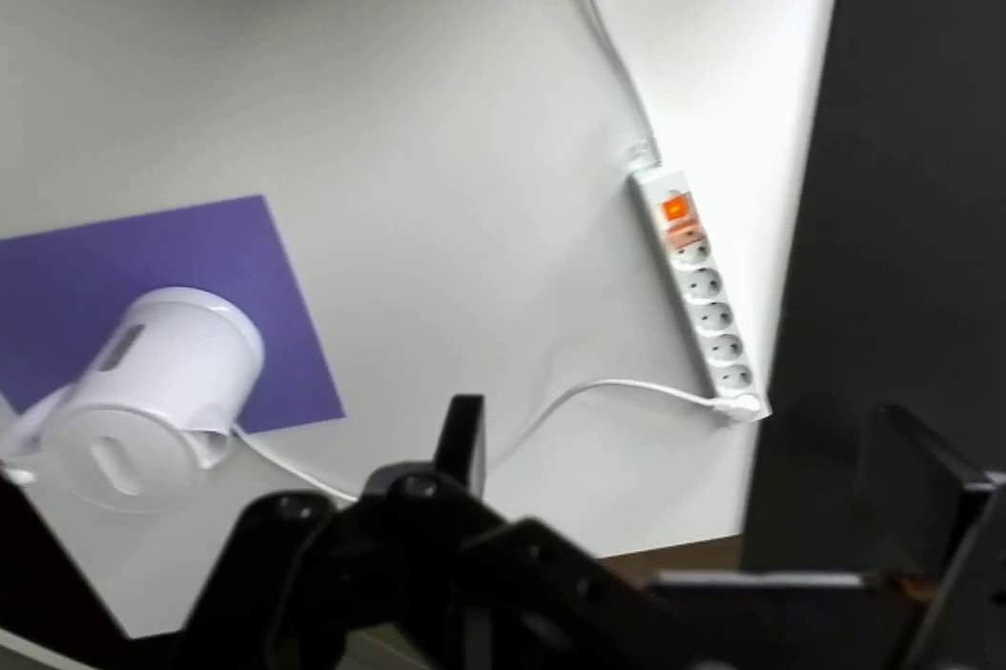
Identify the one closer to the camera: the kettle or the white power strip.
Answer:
It looks like the kettle is nearer.
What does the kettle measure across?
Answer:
My estimate is 12.9 cm.
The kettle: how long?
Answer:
close to 21.6 cm
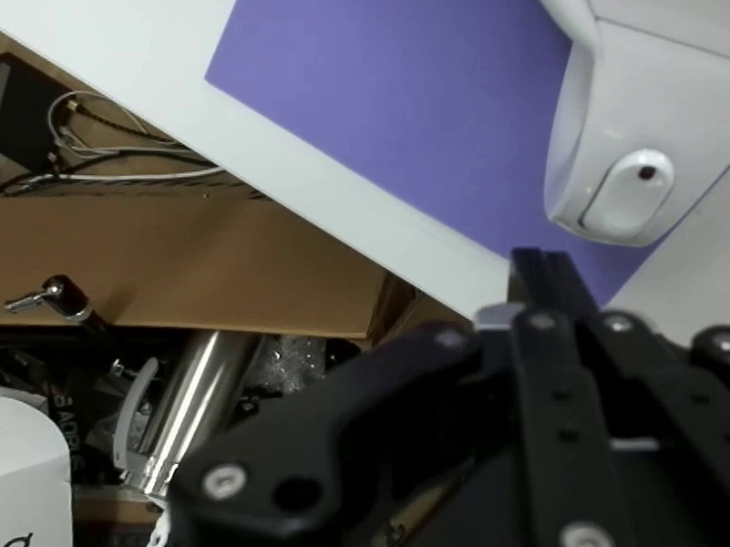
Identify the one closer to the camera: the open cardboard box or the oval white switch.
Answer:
It looks like the oval white switch is nearer.
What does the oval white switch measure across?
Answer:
My estimate is 1.6 cm.
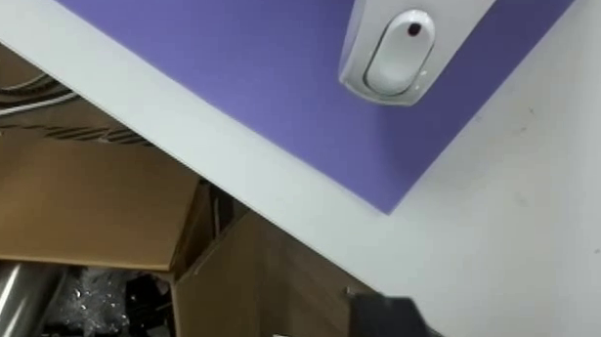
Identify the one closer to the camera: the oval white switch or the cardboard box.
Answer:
It looks like the oval white switch is nearer.
